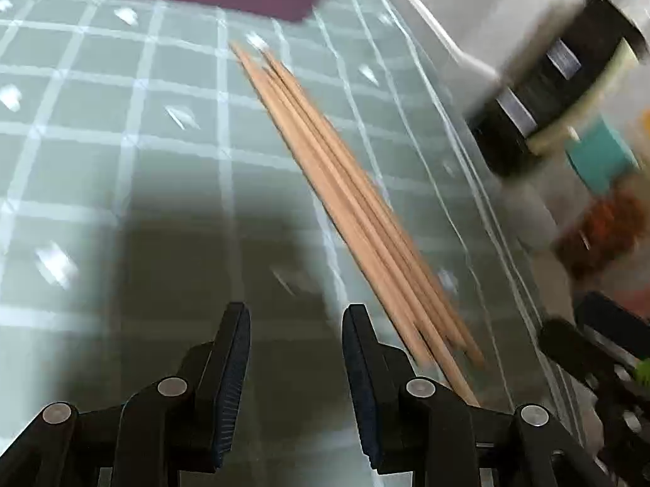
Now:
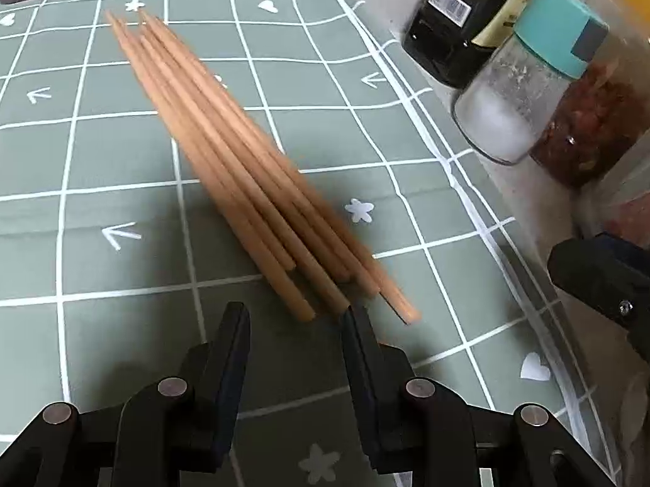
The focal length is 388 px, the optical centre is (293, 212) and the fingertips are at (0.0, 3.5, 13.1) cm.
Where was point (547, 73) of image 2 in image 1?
[579, 186]
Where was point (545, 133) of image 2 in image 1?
[566, 233]
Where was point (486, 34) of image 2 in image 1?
[540, 144]
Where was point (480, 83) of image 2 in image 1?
[526, 183]
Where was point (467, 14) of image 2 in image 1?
[529, 124]
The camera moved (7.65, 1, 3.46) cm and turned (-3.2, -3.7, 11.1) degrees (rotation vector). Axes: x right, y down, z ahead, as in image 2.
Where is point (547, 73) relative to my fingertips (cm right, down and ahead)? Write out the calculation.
In image 1: (579, 186)
Lens distortion: too large to triangulate
Depth ≈ 17.6 cm
Right of the camera ≈ 14.5 cm
Down from the camera ≈ -7.9 cm
Offset = (right, down, depth) − fingertips = (14.5, -7.9, 17.6) − (0.0, 3.5, 13.1) = (14.5, -11.4, 4.5) cm
Between the fingers? no
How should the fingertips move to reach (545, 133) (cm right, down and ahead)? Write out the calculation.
In image 1: (566, 233)
Lens distortion: too large to triangulate
Depth ≈ 23.3 cm
Right of the camera ≈ 18.1 cm
Down from the camera ≈ -5.7 cm
Offset = (right, down, depth) − fingertips = (18.1, -5.7, 23.3) − (0.0, 3.5, 13.1) = (18.1, -9.2, 10.2) cm
Between the fingers? no
